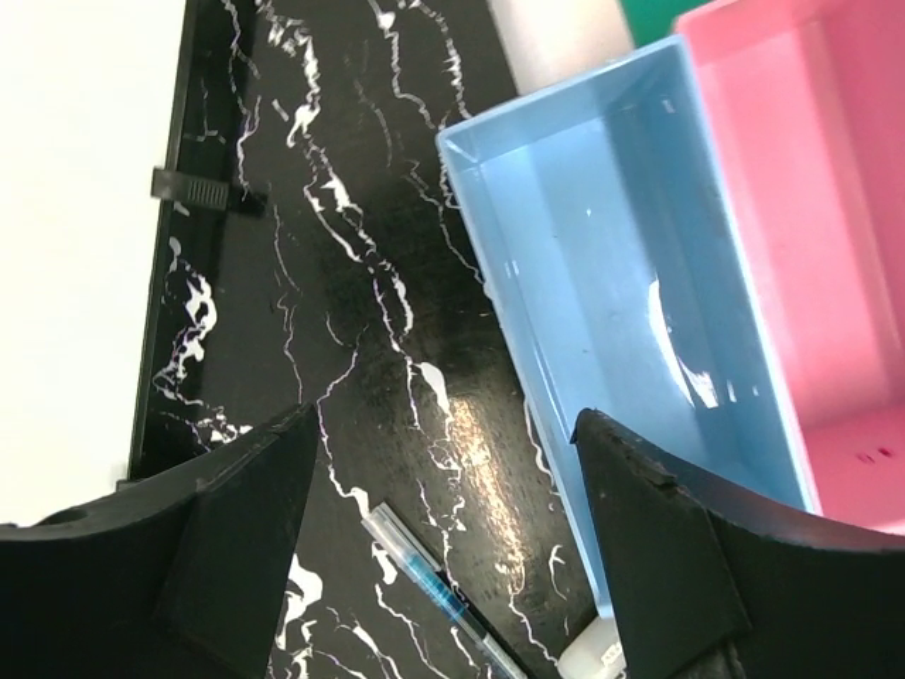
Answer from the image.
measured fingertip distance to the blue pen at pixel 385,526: 14.1 centimeters.
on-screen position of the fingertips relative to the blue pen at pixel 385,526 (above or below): Above.
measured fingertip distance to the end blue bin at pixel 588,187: 12.7 centimeters.
